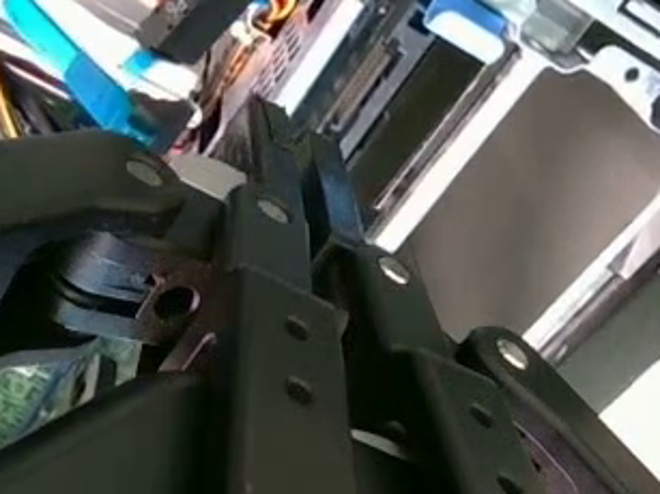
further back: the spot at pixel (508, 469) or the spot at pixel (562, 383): spot at pixel (562, 383)
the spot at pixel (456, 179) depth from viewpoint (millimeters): 333
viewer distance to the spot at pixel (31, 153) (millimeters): 102
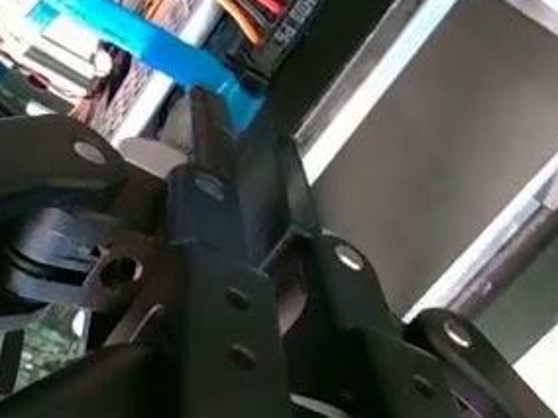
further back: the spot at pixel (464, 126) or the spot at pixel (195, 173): spot at pixel (464, 126)
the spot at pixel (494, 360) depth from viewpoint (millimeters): 125
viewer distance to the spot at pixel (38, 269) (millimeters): 110
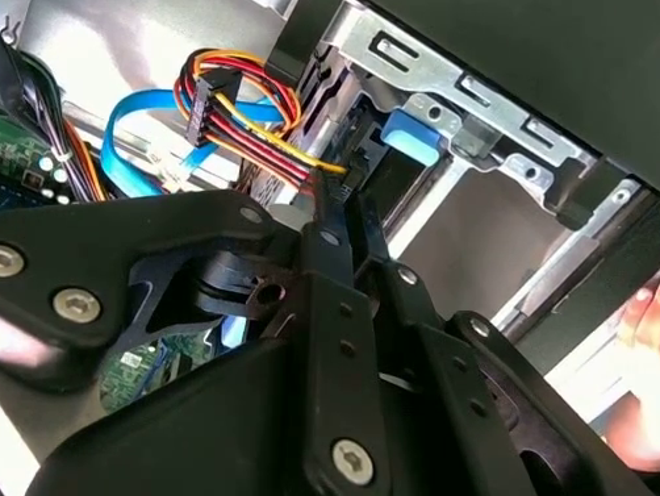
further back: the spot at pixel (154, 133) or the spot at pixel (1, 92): spot at pixel (154, 133)
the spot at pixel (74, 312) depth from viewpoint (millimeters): 69
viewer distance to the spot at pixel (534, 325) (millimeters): 169
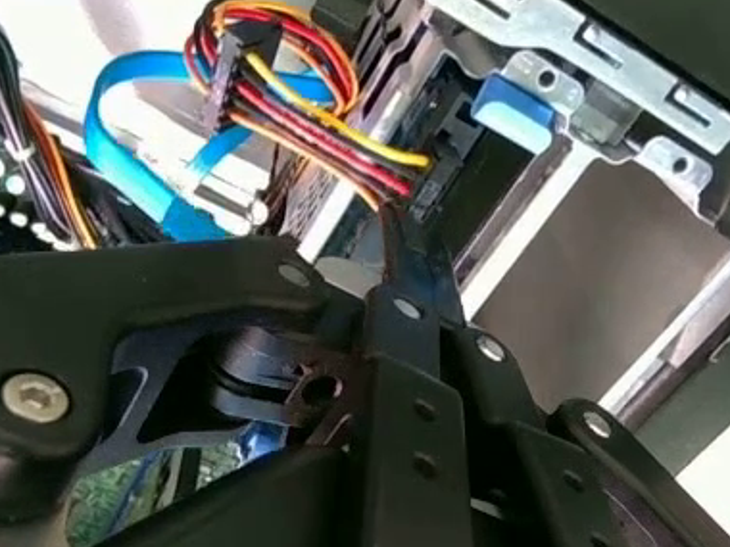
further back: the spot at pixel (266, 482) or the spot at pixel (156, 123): spot at pixel (156, 123)
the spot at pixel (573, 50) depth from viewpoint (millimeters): 140
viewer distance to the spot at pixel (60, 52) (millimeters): 301
